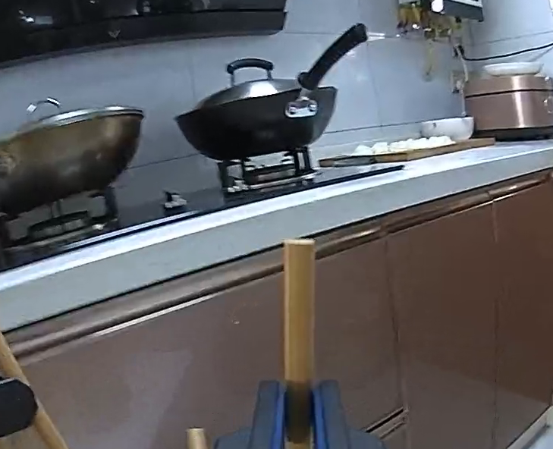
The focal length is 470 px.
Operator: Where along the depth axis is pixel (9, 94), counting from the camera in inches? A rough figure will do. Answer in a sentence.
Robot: From where the picture was taken, pixel (9, 94) is about 34in away.
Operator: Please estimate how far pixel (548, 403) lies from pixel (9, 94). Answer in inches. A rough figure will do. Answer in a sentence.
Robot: distance from pixel (548, 403) to pixel (9, 94) is roughly 61in
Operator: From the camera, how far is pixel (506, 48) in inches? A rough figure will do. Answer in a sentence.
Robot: The range from the camera to pixel (506, 48) is 58in.
